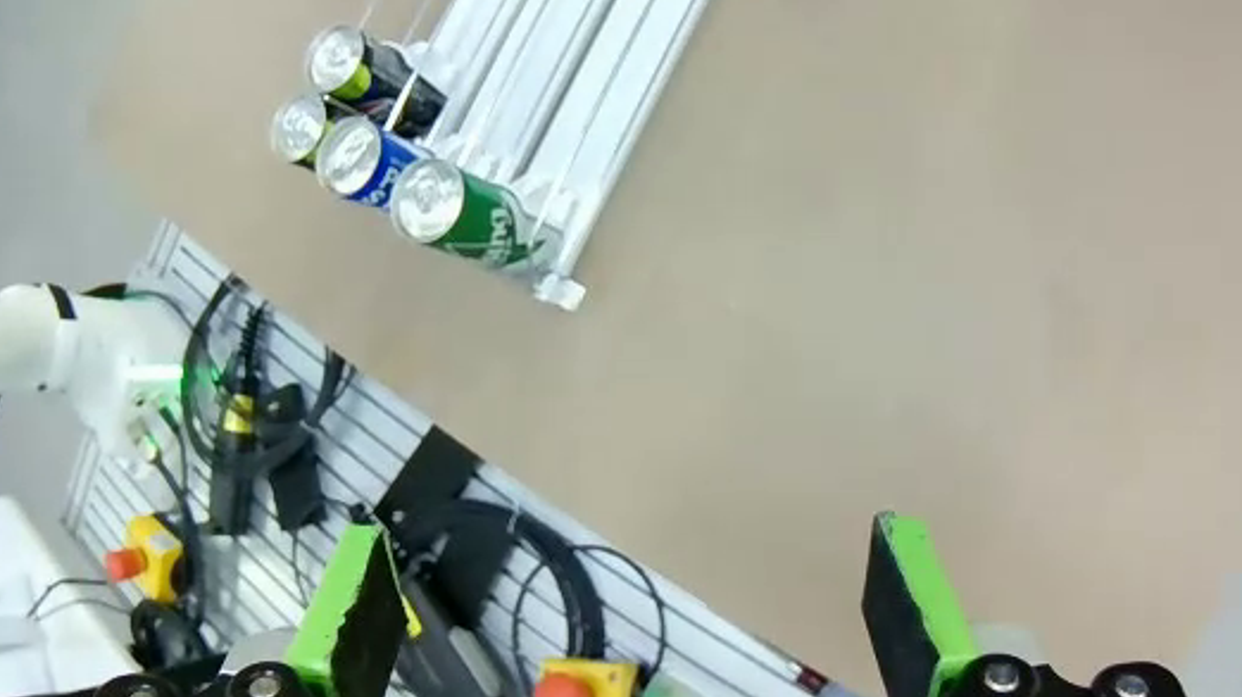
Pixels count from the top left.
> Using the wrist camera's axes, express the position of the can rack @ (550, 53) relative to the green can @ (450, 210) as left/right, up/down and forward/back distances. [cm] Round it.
4 cm to the right, 13 cm up, 16 cm forward.
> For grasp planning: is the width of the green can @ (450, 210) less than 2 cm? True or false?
False.
